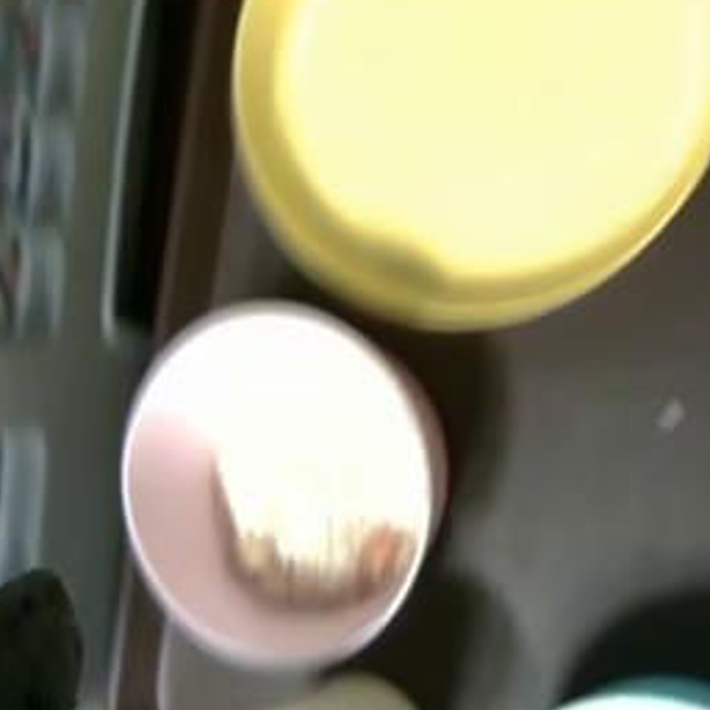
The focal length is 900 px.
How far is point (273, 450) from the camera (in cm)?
34.2
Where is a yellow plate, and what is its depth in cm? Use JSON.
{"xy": [492, 26], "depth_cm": 32.8}
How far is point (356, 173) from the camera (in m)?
0.343
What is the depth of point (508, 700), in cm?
32.5
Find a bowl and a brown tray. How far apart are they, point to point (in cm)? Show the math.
Bowl: at (270, 373), depth ≈ 33.3 cm
Brown tray: at (647, 550), depth ≈ 31.0 cm
Gap across the image ≈ 14.8 cm
Depth gap = 33.3 - 31.0 = 2.3 cm
Distance = √(gap across the image² + depth gap²) = √(14.8² + 2.3²) = 15.0 cm
